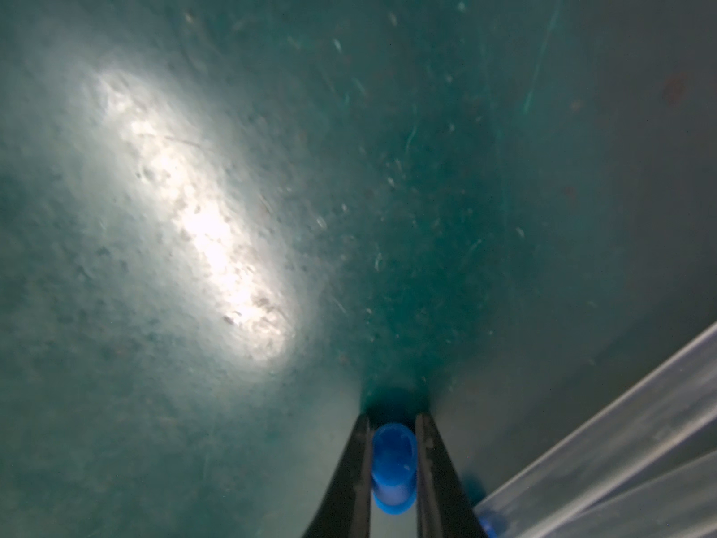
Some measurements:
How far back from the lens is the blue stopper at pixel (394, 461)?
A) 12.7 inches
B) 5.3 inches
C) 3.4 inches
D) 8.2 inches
C
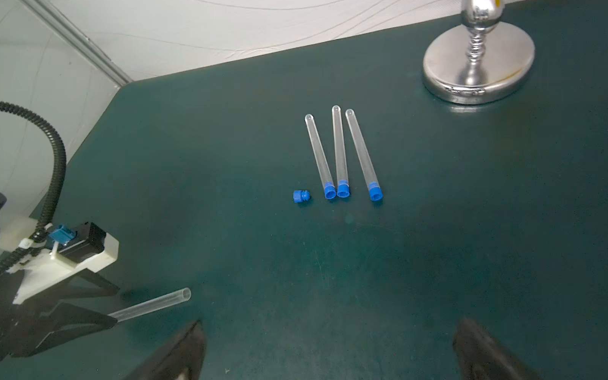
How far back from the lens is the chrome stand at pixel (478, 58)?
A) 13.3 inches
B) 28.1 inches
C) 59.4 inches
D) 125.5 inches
A
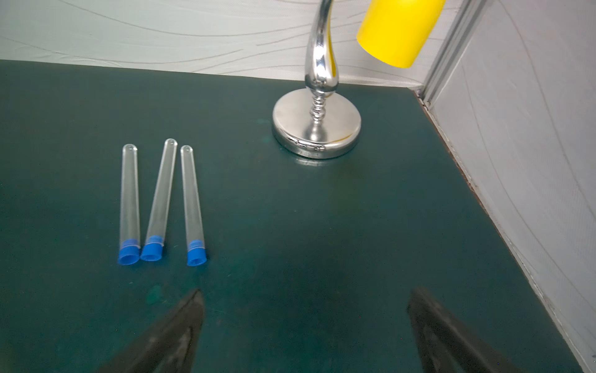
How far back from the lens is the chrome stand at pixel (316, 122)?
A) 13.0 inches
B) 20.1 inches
A
